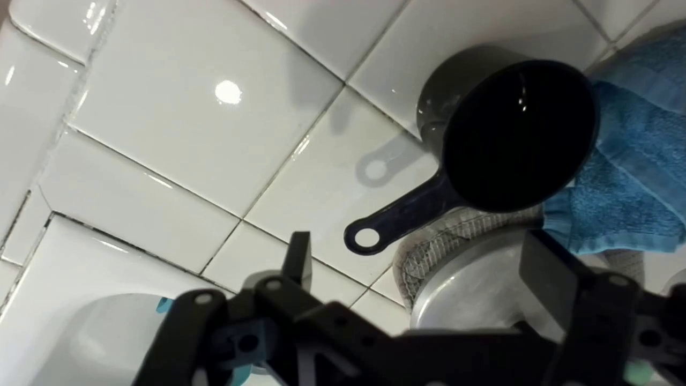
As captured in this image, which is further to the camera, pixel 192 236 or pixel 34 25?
pixel 192 236

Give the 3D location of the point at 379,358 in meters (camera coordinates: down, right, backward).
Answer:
(0.033, 0.007, -0.079)

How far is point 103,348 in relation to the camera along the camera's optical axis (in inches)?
20.96

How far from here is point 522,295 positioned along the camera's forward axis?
0.28 meters

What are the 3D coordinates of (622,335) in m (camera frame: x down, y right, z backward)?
(0.031, 0.060, -0.086)

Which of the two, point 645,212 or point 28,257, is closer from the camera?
point 645,212

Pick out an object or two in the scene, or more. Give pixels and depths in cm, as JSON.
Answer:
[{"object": "cup", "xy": [519, 139], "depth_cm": 21.5}]

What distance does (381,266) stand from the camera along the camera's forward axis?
0.29 metres

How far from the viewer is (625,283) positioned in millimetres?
114

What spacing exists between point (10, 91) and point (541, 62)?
0.26 meters

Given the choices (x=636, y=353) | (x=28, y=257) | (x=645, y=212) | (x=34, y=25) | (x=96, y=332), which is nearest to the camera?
(x=636, y=353)

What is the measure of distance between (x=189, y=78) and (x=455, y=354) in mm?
188

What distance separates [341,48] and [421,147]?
0.255ft

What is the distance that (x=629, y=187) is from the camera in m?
0.23

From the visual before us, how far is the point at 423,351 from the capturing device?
0.08 metres

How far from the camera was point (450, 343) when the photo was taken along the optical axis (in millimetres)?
93

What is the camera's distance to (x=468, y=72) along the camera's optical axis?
7.24 inches

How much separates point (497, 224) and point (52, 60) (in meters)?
0.28
